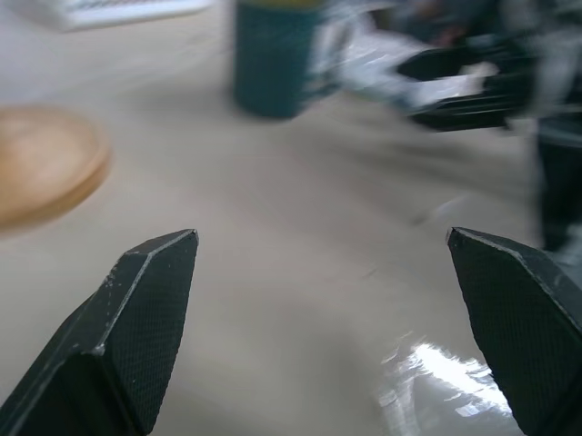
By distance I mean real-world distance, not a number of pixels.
Going straight from the spot at (x=562, y=64) to the spot at (x=48, y=234) covers 325 millimetres.
The range from the camera to the spot at (x=48, y=234) is 189 millimetres.
The range from the camera to the spot at (x=562, y=64) is 227 millimetres.
